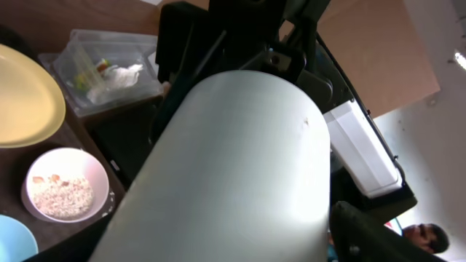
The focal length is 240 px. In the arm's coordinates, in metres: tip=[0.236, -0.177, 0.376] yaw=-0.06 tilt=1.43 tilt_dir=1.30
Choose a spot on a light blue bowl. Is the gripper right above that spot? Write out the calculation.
Light blue bowl: at (18, 244)
Spot straight below the gripper: below the image
Gap right in the image: about 0.023 m
Gap up in the image: about 0.084 m
Image right, in the arm's axes = (cos(yaw), sin(yaw)) = (cos(-0.06), sin(-0.06)) = (0.998, -0.060)
Image up, in the arm's axes = (-sin(yaw), cos(yaw)) = (0.060, 0.998)
Move = gap right * image right + gap up * image up = 0.023 * (0.998, -0.060) + 0.084 * (0.060, 0.998) = (0.028, 0.082) m
Target = tip + move = (0.236, -0.177) + (0.028, 0.082) = (0.264, -0.095) m
Length of the move = sqrt(0.028^2 + 0.082^2) = 0.087 m
Lined up (within 0.02 m)? 0.087 >= 0.02, so no
